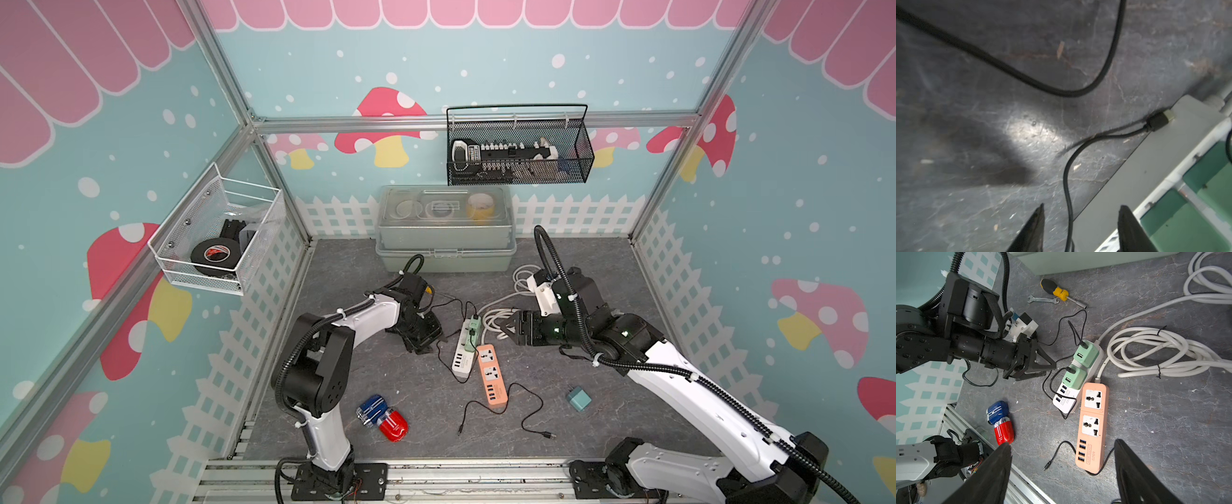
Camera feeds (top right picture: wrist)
- TCP to the white power strip at (1159, 167) along tool axis: 0.031 meters.
- end effector aim correction toward the white power strip at (1159, 167): Right 0.059 meters and up 0.010 meters.
